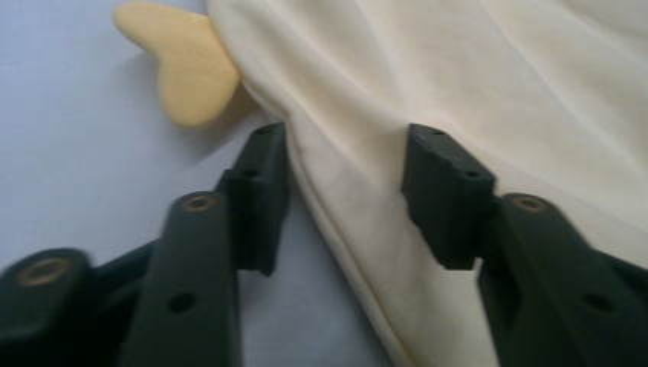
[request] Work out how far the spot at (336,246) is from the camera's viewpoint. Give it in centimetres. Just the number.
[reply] 8.8
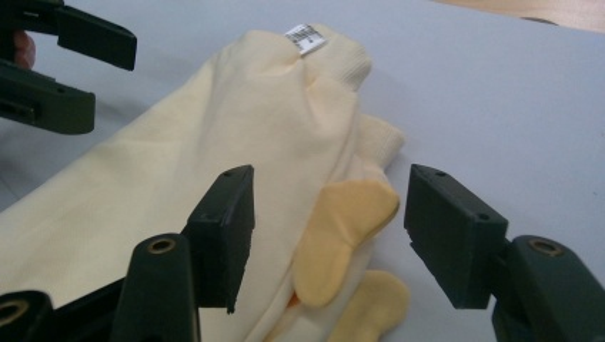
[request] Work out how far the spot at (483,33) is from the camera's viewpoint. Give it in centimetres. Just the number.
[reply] 21.9
